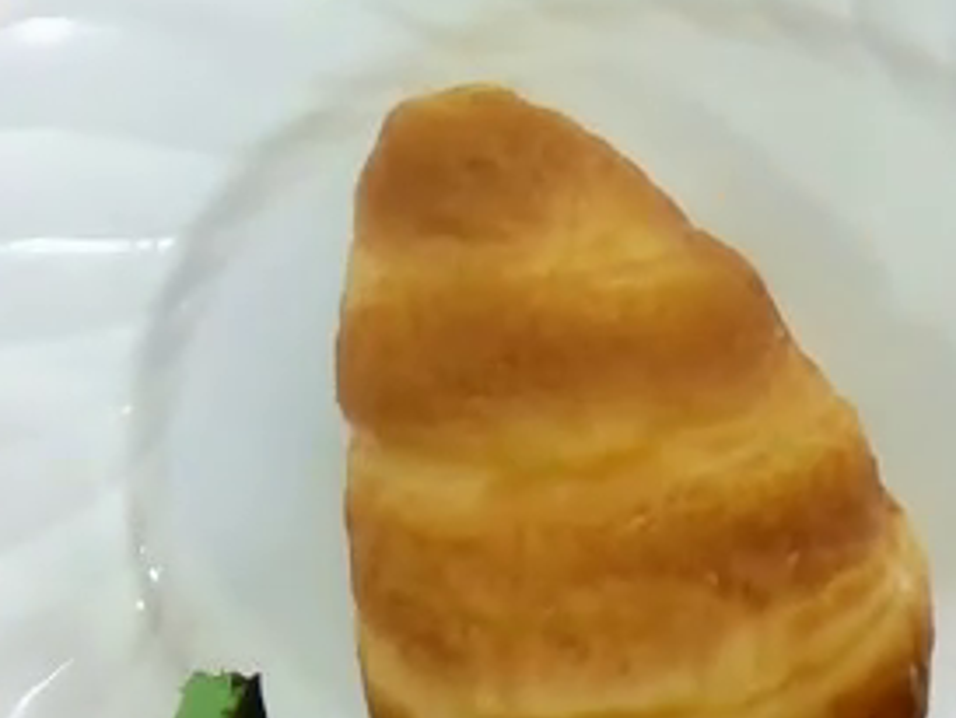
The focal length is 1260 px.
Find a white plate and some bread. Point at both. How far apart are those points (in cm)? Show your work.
White plate: pixel (926, 22), depth ≈ 13.9 cm
Bread: pixel (639, 562), depth ≈ 12.6 cm
Offset across the image ≈ 6.9 cm
Depth offset = 13.9 − 12.6 = 1.3 cm
Distance = √(offset across the image² + depth offset²) = √(6.9² + 1.3²) = 7.0 cm
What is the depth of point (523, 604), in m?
0.128
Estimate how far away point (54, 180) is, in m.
0.146
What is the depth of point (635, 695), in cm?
12.6
